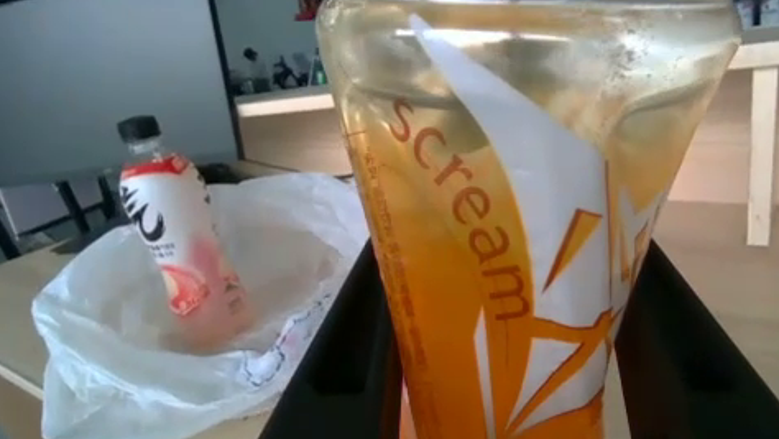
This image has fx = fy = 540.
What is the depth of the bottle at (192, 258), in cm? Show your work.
Physical span ≈ 21.3 cm
Opposite edges: (129, 118), (229, 340)
Apparent span = √((229 − 129)² + (340 − 118)²) = 243 px
Depth = focal length × physical span / apparent span = 540 × 21.3 / 243 = 47.3 cm
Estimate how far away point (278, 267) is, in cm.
59.2
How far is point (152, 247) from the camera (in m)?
0.472
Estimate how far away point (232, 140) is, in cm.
80.7
